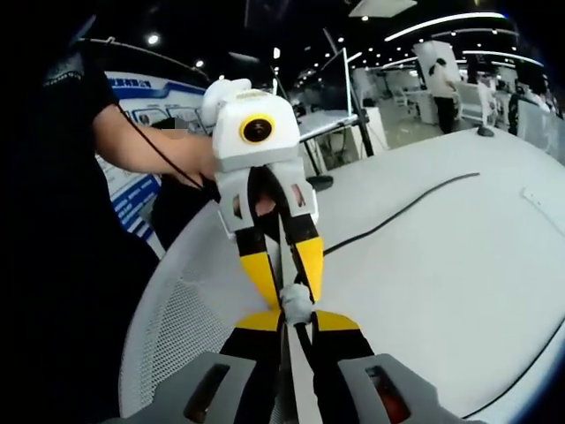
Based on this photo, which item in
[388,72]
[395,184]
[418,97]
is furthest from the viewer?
[388,72]

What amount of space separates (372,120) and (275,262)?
1.856 m

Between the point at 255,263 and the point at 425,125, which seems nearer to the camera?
the point at 255,263

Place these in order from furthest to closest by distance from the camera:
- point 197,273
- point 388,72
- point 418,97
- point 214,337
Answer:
point 388,72, point 418,97, point 197,273, point 214,337

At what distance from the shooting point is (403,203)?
0.334 m

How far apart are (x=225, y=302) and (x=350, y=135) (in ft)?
6.487

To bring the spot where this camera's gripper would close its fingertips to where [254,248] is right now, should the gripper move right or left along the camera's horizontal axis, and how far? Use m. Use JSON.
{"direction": "left", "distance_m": 0.031}

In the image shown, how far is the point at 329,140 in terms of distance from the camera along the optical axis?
226.4 centimetres

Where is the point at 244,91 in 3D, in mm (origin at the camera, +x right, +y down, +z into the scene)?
(-41, -112, 131)

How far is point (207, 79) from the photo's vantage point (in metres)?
2.510

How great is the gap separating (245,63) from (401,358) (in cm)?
184.0

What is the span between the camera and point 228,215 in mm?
147

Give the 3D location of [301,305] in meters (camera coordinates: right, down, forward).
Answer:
(0.007, 0.057, 0.115)

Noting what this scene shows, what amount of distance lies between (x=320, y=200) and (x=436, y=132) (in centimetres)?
363.0

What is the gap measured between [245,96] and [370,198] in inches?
13.87

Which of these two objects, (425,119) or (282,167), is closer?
(282,167)

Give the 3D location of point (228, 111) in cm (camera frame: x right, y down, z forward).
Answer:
(-4.5, -7.8, 11.3)

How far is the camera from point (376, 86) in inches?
150.51

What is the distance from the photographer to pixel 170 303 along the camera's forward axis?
18.1 cm

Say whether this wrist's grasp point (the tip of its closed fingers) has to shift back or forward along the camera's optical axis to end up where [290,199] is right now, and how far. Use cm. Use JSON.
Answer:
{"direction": "forward", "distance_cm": 3.2}

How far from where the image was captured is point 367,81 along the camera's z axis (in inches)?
149.81

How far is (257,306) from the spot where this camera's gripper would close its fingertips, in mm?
164

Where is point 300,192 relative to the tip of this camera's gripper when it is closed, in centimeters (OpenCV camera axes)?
(0.4, -8.6, 3.6)

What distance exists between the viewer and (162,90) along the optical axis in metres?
1.461

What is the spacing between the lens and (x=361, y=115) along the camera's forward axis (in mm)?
589

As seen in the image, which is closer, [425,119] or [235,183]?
[235,183]

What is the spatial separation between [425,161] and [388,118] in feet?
15.542
